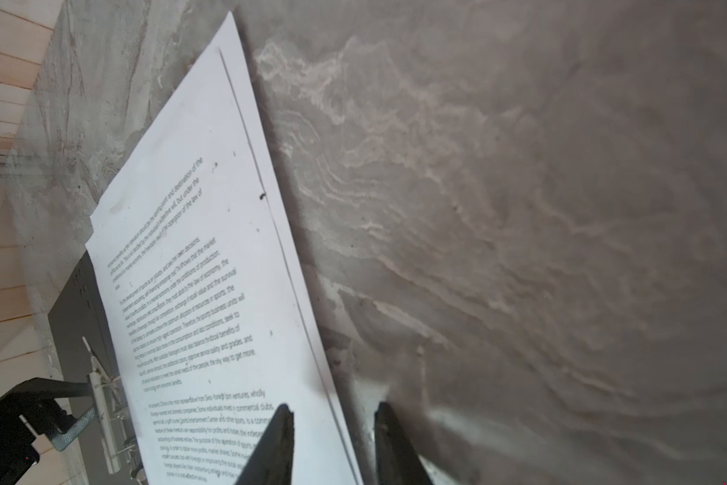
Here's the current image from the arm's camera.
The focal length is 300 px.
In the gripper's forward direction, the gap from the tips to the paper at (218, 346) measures 51 millimetres.
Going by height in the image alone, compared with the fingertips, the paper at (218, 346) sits higher.
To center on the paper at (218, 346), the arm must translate left.
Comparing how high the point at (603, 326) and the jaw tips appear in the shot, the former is higher.
